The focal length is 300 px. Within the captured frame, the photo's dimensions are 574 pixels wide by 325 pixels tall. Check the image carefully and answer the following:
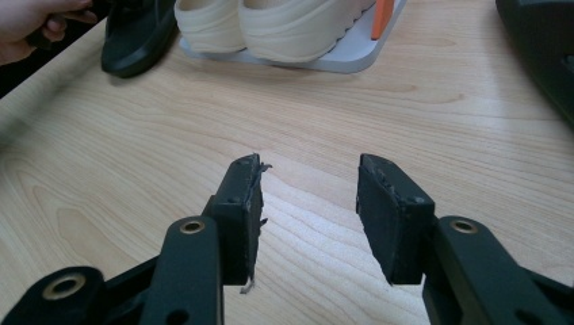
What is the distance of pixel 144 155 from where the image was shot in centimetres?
27.2

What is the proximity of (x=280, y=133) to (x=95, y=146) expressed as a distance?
20.3cm

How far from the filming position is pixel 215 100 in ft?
0.946

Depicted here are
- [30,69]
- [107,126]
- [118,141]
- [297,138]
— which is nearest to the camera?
[297,138]

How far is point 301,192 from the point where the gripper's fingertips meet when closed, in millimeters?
90

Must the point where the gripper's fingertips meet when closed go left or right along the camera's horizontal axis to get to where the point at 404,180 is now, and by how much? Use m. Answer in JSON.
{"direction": "right", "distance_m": 0.024}

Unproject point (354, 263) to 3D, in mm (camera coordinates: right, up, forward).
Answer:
(38, -57, 165)

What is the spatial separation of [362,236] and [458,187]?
0.209ft

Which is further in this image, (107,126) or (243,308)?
(107,126)

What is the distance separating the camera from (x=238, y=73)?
0.303 meters

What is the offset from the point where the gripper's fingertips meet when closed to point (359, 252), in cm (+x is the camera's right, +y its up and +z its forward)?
(3.3, -4.5, 5.6)

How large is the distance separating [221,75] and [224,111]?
0.059 metres

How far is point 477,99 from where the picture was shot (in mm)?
204

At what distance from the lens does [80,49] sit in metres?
0.470

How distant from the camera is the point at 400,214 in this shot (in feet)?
0.237

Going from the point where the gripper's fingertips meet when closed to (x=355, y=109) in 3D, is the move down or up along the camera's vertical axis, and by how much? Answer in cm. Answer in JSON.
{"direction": "up", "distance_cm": 4.8}

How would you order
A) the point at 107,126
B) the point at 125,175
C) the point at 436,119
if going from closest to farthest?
the point at 436,119
the point at 125,175
the point at 107,126

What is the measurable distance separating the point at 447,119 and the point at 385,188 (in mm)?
151

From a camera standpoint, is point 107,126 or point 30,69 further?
point 30,69

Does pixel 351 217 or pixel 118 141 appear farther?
pixel 118 141

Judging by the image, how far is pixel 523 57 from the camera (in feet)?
0.662

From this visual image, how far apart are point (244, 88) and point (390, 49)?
0.455 ft

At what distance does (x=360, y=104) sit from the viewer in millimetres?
232

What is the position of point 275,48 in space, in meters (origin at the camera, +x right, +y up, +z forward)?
(-0.009, 0.095, 0.245)

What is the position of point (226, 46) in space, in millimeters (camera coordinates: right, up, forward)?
(-59, 114, 291)

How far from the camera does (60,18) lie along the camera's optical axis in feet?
1.140

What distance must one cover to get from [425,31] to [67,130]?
39.3 cm
